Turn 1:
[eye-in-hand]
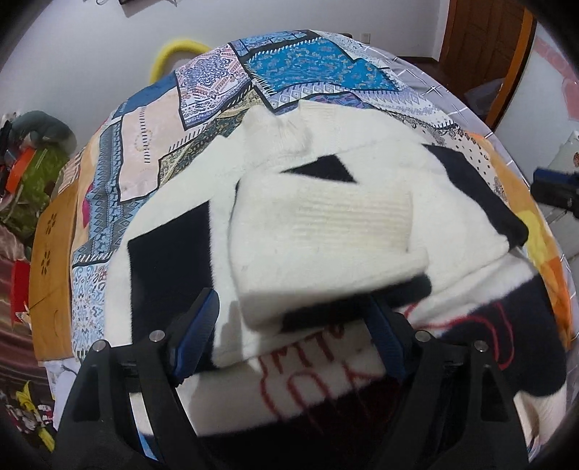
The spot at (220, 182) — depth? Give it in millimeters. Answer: 195mm
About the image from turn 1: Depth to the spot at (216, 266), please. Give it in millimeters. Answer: 162mm
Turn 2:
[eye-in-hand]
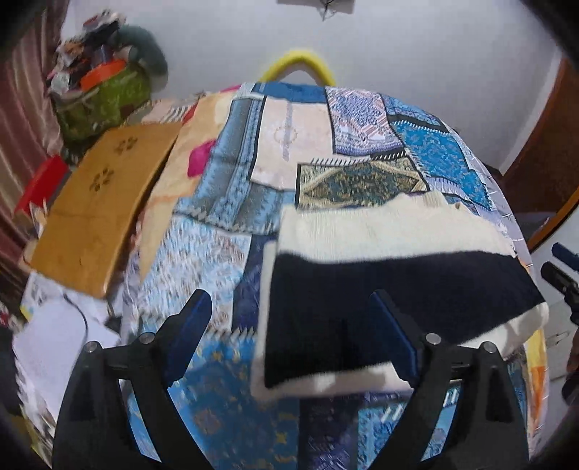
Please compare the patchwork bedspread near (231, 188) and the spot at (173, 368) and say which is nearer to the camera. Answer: the spot at (173, 368)
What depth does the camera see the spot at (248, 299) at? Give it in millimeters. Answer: 239mm
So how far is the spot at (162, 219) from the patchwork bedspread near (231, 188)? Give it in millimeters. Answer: 134mm
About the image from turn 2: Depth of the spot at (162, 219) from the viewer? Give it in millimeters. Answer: 311mm
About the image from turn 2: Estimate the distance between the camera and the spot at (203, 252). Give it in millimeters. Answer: 264mm
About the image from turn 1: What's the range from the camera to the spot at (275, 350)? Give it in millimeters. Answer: 128mm
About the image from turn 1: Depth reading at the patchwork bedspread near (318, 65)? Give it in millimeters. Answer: 389mm
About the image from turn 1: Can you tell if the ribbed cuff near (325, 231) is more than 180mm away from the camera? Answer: no
